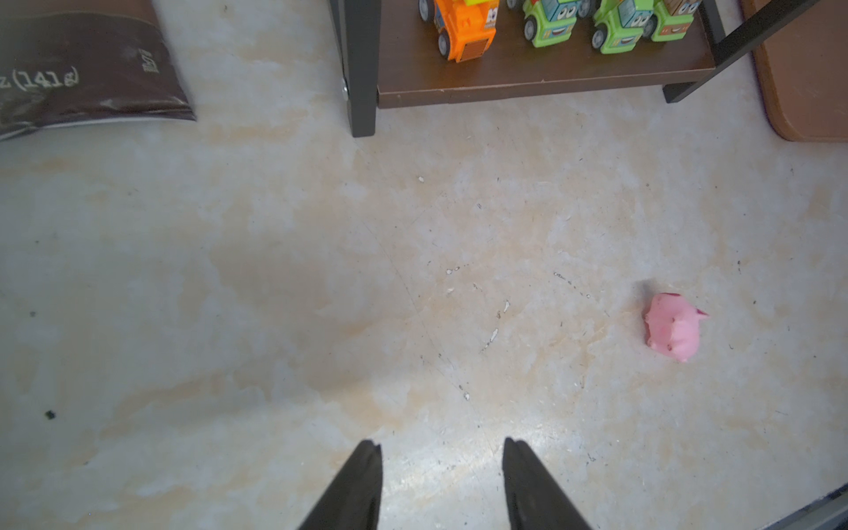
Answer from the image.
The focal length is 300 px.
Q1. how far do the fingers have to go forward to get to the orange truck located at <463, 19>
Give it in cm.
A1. Around 13.2cm to go.

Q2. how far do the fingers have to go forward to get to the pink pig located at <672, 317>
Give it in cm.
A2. Around 11.5cm to go.

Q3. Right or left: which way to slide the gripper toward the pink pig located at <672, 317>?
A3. Right for the pink pig located at <672, 317>.

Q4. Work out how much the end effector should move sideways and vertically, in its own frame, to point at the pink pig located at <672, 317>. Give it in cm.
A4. You'd move 17.2cm right and 3.1cm down.

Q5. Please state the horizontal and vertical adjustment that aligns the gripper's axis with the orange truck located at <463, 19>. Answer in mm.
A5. Move 17mm right and 131mm up.

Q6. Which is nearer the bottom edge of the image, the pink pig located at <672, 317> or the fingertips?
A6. The fingertips are closer to the bottom edge than the pink pig located at <672, 317>.

